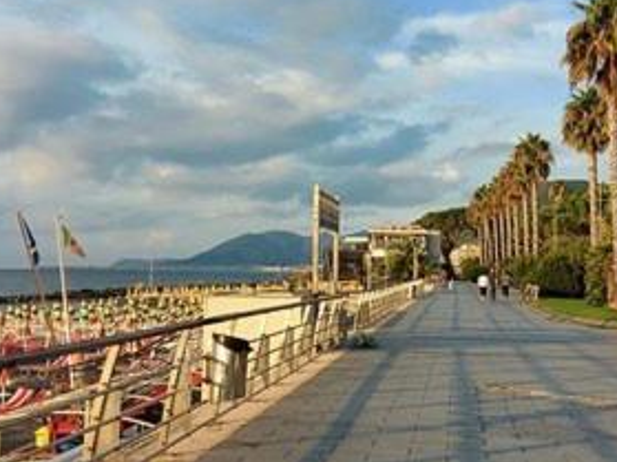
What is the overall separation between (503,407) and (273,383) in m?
3.69

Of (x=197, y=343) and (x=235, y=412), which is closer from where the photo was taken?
(x=235, y=412)

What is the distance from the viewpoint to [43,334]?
1476 inches

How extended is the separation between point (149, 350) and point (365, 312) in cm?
1463

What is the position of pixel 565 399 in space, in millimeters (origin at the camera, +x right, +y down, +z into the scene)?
(2997, 1964, 11879)

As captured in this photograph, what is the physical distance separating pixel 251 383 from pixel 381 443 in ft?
13.8

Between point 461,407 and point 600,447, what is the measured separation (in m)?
2.74

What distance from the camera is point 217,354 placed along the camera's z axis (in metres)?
11.7

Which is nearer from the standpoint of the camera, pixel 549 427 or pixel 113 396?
pixel 113 396

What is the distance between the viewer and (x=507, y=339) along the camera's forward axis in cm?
2309

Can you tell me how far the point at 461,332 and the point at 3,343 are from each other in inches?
517

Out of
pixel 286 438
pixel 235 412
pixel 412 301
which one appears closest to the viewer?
pixel 286 438

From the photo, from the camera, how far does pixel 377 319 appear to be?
99.1ft

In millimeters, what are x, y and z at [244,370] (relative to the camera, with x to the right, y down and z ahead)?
(-734, 1615, 12041)

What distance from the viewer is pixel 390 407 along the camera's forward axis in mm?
11166

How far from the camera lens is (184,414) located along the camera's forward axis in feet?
29.2

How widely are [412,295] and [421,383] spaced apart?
44.5 metres

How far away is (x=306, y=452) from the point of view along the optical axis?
8.36m

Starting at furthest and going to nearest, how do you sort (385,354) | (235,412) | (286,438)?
1. (385,354)
2. (235,412)
3. (286,438)

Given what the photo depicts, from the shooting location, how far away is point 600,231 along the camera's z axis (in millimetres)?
53431

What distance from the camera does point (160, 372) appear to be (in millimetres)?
8078

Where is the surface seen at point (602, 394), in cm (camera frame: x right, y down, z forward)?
(355, 197, 1223)

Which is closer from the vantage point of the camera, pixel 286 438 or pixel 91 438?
pixel 91 438
